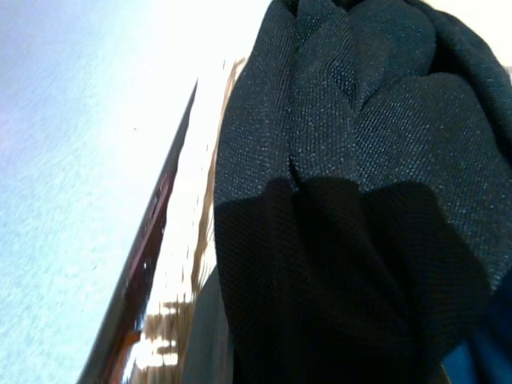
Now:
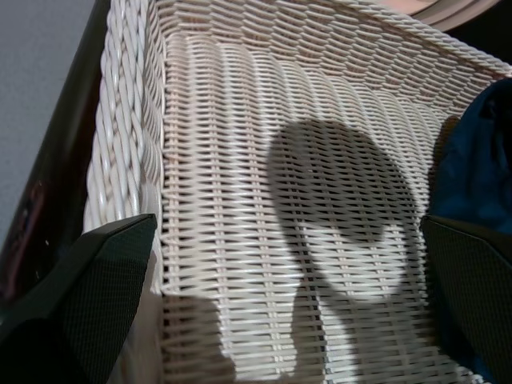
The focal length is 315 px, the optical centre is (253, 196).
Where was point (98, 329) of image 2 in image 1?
on the gripper
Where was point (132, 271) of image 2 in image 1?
on the gripper
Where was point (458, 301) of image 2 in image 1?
on the gripper
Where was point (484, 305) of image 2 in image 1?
on the gripper
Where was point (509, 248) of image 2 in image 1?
on the gripper
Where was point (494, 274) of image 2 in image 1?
on the gripper
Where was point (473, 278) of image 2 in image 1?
on the gripper
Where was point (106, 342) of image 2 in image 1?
on the gripper
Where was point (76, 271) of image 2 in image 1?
on the gripper
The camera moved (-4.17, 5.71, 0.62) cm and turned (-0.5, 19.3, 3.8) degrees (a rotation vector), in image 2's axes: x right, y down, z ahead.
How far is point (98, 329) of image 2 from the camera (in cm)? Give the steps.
Match in image 1: it moves with the camera, so can't triangulate
Estimated depth ≈ 7.2 cm
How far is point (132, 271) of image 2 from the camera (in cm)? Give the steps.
Match in image 1: it moves with the camera, so can't triangulate
Estimated depth ≈ 8.9 cm
